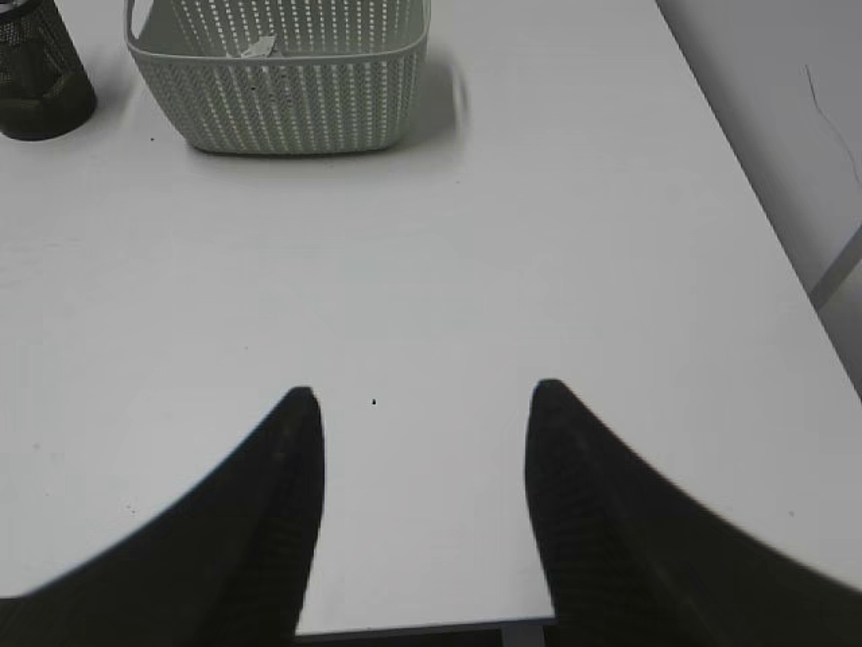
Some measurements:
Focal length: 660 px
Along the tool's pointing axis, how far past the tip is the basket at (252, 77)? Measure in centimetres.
Around 35.5 centimetres
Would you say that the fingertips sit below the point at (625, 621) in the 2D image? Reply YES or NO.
NO
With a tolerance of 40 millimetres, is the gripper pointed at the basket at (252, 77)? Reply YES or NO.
NO
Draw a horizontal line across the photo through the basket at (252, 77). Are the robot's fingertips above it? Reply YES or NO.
NO
